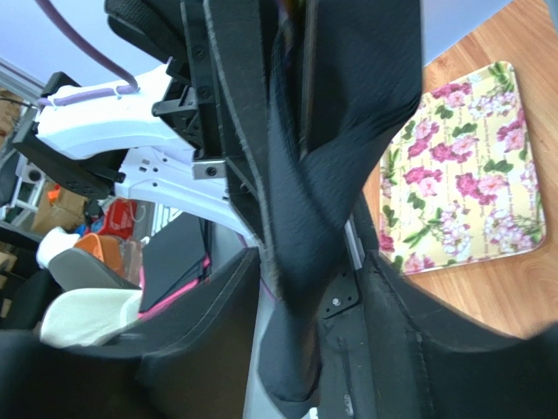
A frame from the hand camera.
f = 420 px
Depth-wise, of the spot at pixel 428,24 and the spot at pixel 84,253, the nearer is the spot at pixel 428,24.
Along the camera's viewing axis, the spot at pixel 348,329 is 58.2 centimeters out.
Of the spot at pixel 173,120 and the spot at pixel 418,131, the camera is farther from the spot at pixel 418,131.
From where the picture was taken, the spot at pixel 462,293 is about 49.1 centimeters away.
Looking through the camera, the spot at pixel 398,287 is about 10.1 centimeters away.
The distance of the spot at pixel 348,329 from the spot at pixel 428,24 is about 51.2 centimeters.
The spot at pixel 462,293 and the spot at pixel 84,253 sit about 155.3 centimeters from each other.
